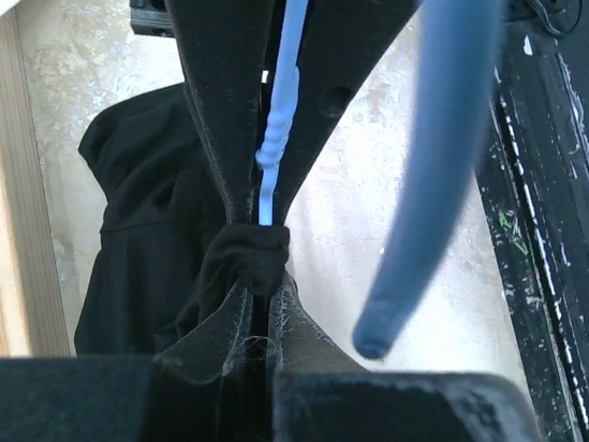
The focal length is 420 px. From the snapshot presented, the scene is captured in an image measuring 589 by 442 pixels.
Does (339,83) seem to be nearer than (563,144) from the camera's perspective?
Yes

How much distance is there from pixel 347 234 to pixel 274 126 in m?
0.257

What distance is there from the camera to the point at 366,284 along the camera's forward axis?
350 mm

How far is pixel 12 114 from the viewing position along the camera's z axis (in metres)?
0.310

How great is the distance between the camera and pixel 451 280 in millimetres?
356

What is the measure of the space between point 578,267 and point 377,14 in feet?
1.227

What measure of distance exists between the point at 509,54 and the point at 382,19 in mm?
362

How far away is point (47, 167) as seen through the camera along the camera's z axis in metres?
0.339

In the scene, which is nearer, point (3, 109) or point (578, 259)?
point (3, 109)

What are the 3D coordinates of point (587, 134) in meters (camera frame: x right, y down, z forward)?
(0.261, -0.077, 0.369)

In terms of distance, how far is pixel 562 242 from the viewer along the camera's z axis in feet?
1.191

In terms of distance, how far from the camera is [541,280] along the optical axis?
1.221 ft

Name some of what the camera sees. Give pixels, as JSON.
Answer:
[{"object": "hanger", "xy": [280, 104]}]

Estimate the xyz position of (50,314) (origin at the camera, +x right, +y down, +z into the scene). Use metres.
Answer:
(-0.182, 0.070, 0.309)

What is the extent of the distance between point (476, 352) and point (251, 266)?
0.976 ft

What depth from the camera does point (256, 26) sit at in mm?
79

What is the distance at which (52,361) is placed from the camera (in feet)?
0.112

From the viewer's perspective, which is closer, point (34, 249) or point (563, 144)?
point (34, 249)
